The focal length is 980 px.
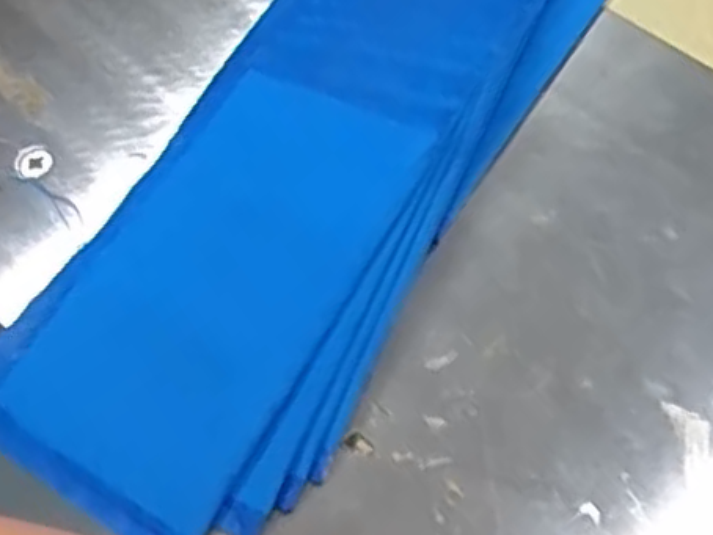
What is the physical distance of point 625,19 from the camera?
33.9 centimetres

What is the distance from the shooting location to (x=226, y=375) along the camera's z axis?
0.859ft

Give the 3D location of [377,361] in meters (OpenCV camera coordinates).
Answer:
(0.006, 0.026, 0.275)

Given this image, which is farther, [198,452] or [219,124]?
[219,124]

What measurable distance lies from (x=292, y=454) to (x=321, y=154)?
9.0 cm

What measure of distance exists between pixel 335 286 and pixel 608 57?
131mm

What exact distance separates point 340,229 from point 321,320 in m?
0.029

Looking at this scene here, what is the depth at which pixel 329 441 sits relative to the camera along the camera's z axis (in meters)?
0.262

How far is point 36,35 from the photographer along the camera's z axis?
34.8cm

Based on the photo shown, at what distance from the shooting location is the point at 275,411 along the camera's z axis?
0.258 m

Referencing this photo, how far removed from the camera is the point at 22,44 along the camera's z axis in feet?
1.146

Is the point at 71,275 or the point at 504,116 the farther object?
the point at 504,116

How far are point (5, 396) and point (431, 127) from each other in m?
0.144

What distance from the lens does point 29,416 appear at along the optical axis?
0.880ft

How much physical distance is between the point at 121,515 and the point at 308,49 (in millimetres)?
158

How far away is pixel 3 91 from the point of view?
338 mm

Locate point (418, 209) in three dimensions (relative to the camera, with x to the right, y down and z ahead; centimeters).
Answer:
(1.8, -1.7, 28.3)

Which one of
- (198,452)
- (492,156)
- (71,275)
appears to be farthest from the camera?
(492,156)

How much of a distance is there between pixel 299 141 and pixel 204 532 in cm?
11.6

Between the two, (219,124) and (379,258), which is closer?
(379,258)

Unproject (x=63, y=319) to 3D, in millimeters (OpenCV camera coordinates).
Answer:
(-84, 15, 277)

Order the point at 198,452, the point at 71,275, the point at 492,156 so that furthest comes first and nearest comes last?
the point at 492,156 → the point at 71,275 → the point at 198,452

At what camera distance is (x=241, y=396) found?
10.22 inches
